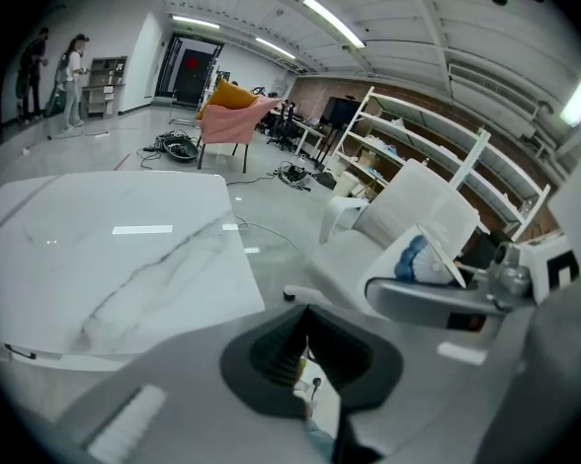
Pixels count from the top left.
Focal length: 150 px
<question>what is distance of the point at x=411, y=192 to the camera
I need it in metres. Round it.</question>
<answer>0.53 metres</answer>
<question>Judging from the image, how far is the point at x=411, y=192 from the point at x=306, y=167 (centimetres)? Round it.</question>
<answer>274 centimetres</answer>
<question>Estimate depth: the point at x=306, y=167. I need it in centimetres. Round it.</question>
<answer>300 centimetres</answer>
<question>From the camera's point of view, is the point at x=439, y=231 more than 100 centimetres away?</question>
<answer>nope</answer>
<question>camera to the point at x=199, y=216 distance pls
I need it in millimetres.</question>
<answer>329 millimetres</answer>
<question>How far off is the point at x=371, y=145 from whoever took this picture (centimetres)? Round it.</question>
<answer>201 centimetres</answer>
